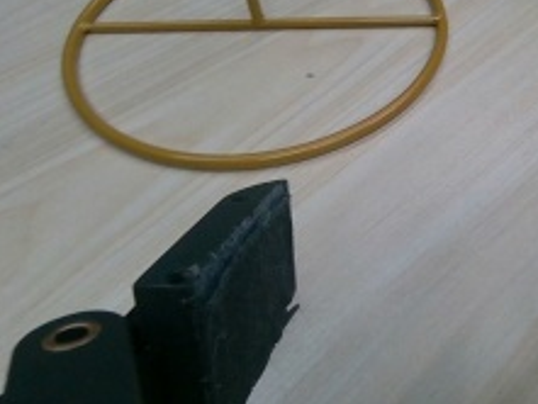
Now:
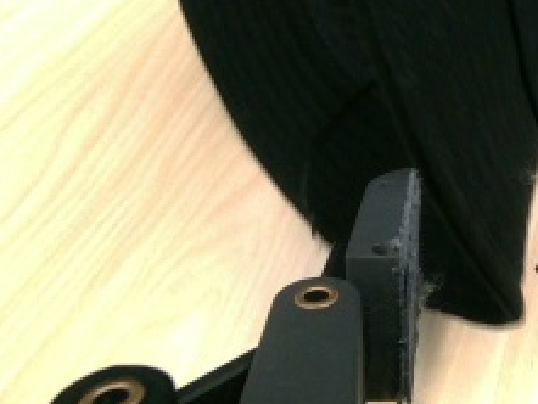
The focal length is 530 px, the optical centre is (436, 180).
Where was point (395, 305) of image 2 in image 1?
on the gripper
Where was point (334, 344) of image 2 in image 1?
on the gripper
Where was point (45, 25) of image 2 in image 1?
out of view
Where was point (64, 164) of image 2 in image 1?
out of view
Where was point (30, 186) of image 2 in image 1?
out of view
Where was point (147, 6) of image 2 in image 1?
out of view
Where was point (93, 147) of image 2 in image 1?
out of view
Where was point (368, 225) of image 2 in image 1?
on the gripper
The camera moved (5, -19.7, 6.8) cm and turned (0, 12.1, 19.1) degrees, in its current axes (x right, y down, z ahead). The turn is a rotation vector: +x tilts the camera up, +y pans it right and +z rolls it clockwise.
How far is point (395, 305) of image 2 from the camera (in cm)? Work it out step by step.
Match in image 1: it moves with the camera, so can't triangulate
Estimated depth ≈ 7.4 cm
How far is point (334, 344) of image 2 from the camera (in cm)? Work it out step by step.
Match in image 1: it moves with the camera, so can't triangulate
Estimated depth ≈ 6.1 cm
